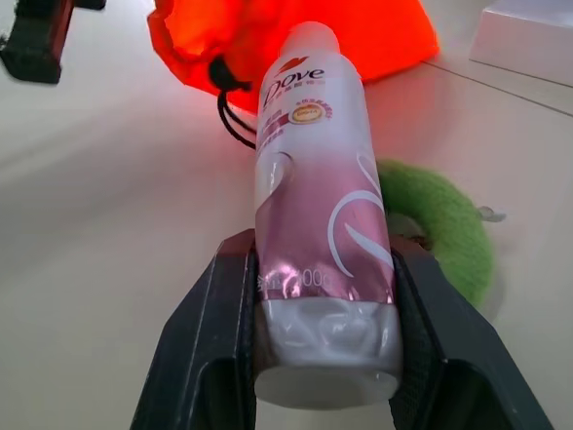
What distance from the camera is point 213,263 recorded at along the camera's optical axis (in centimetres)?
7.4

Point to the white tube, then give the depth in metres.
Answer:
(318, 178), 0.083 metres

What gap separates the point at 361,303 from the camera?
0.067 metres

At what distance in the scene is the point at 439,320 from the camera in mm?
61

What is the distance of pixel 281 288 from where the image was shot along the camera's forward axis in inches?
2.71

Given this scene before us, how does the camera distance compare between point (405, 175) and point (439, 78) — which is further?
point (439, 78)

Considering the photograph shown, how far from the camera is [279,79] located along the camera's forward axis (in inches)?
4.73

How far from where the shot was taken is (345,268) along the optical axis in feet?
0.227

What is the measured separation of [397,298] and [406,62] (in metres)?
0.236

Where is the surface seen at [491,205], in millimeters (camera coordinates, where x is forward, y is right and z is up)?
(161, 85, 4)

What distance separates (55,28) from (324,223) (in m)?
0.146

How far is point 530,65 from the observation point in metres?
0.261

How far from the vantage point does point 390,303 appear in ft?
0.226

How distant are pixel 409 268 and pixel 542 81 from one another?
247 millimetres

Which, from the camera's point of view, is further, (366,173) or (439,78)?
(439,78)

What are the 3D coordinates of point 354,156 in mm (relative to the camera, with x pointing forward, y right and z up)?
(93, 16, 14)

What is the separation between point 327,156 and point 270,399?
2.08 inches

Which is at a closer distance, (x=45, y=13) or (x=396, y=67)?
(x=45, y=13)
